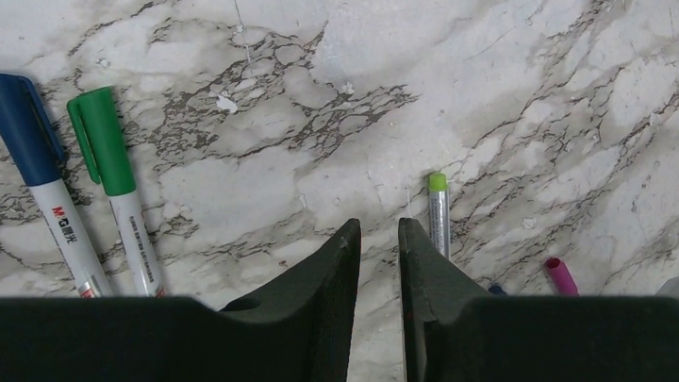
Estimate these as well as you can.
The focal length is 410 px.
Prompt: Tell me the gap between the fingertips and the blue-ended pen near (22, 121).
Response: 13.3 centimetres

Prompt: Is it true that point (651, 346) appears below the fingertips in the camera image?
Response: yes

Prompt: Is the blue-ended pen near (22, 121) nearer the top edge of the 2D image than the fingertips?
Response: yes

